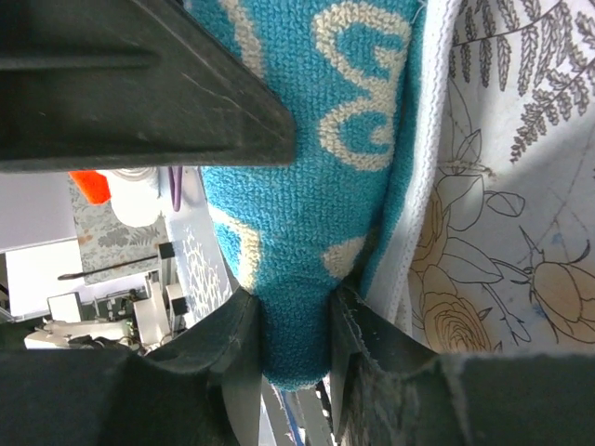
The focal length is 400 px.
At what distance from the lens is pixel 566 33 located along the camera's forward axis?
0.247 feet

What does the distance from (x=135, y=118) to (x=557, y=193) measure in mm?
93

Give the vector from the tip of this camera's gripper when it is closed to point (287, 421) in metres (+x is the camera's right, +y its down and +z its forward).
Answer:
(-0.007, 0.119, 0.129)

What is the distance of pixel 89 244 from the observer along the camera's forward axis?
2.079 m

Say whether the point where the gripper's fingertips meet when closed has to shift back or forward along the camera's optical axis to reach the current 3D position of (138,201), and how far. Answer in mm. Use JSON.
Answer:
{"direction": "forward", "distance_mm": 645}

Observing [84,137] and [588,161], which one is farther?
[84,137]

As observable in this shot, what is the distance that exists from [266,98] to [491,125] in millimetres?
53

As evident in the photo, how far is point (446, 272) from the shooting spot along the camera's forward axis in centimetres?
11.6

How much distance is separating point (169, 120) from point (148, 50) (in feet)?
0.049

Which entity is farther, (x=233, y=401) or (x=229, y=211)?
(x=229, y=211)

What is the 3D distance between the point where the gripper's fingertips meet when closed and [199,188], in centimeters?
28.4

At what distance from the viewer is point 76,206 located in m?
2.122

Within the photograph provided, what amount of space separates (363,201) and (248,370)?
0.050 metres

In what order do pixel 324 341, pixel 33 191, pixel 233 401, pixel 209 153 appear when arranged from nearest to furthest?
pixel 233 401 < pixel 209 153 < pixel 324 341 < pixel 33 191

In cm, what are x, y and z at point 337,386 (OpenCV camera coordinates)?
(1.1, 4.5, 11.1)

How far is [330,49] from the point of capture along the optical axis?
0.087 m

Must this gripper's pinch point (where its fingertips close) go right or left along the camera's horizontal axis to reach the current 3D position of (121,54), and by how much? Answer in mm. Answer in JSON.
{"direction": "left", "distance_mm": 38}

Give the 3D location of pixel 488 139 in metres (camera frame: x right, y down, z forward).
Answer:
(0.045, -0.020, 0.095)

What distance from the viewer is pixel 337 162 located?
0.098m

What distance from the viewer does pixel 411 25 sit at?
3.61 inches

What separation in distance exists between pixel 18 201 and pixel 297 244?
2433 mm

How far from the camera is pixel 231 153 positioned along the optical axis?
9.3 centimetres

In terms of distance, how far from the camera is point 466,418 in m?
0.033

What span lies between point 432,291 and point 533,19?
76mm

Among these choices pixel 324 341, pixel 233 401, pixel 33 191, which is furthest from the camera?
pixel 33 191

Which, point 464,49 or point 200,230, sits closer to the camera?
point 464,49

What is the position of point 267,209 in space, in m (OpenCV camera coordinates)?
(-0.008, -0.003, 0.103)
